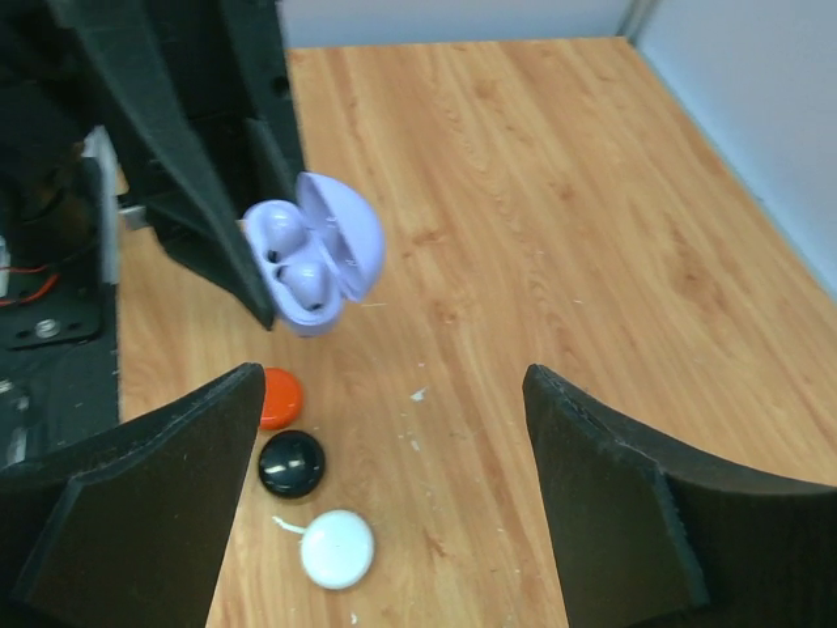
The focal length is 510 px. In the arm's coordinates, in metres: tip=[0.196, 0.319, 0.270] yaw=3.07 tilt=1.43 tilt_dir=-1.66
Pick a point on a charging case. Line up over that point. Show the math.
Charging case: pixel (332, 229)
Spot straight below the gripper: (344, 523)
Gap right in the picture ≈ -0.022 m
Gap up in the picture ≈ 0.050 m
Picture right, in the arm's axes = (cos(yaw), sin(yaw)) = (cos(3.07), sin(3.07)) = (-0.997, 0.072)
Picture up, in the arm's axes = (-sin(yaw), cos(yaw)) = (-0.072, -0.997)
Move = gap right × picture right + gap up × picture up = -0.022 × (-0.997, 0.072) + 0.050 × (-0.072, -0.997) = (0.018, -0.051) m
Target = tip + move = (0.196, 0.319) + (0.018, -0.051) = (0.214, 0.268) m
Distance to move = √(0.018² + (-0.051)²) = 0.054 m
Lined up already (within 0.02 m)? 0.054 ≥ 0.02, so no
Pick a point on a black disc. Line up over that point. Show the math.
Black disc: pixel (292, 461)
Spot straight below the gripper: (344, 523)
Gap right in the picture ≈ -0.040 m
Gap up in the picture ≈ 0.040 m
Picture right, in the arm's axes = (cos(yaw), sin(yaw)) = (cos(3.07), sin(3.07)) = (-0.997, 0.072)
Picture up, in the arm's axes = (-sin(yaw), cos(yaw)) = (-0.072, -0.997)
Move = gap right × picture right + gap up × picture up = -0.040 × (-0.997, 0.072) + 0.040 × (-0.072, -0.997) = (0.037, -0.043) m
Target = tip + move = (0.196, 0.319) + (0.037, -0.043) = (0.233, 0.276) m
Distance to move = √(0.037² + (-0.043)²) = 0.057 m
Lined up already (within 0.02 m)? 0.057 ≥ 0.02, so no
